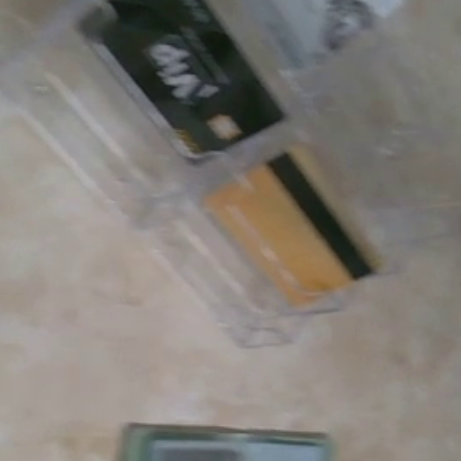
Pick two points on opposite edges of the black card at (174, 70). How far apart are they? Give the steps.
True size ≈ 4.5 cm
Edges: (142, 93), (227, 33)
Size in the image = √((227 - 142)² + (93 - 33)²) = 104 px
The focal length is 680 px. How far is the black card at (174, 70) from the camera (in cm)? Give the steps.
Depth = focal length · true size / size in the image = 680 · 4.5 / 104 = 29.4 cm
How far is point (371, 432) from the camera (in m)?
0.457
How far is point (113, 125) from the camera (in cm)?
33.2
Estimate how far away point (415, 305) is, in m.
0.485
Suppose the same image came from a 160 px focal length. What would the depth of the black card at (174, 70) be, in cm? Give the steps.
Depth = focal length · true size / size in the image = 160 · 4.5 / 104 = 6.9 cm
